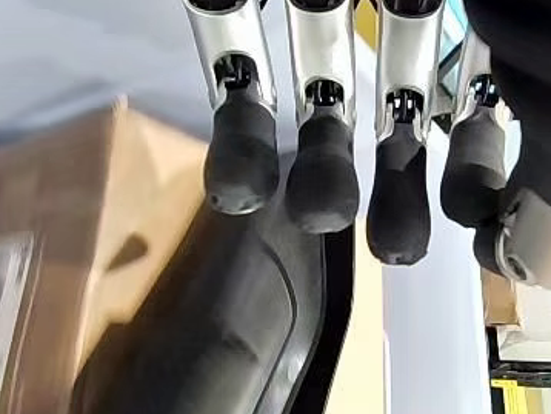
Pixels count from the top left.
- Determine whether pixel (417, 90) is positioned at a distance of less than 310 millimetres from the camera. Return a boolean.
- True
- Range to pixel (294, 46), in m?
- Around 0.132 metres.
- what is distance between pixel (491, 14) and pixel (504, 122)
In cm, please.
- My estimate is 8.1 centimetres.
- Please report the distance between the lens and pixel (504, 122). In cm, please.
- The depth is 12.7 centimetres.
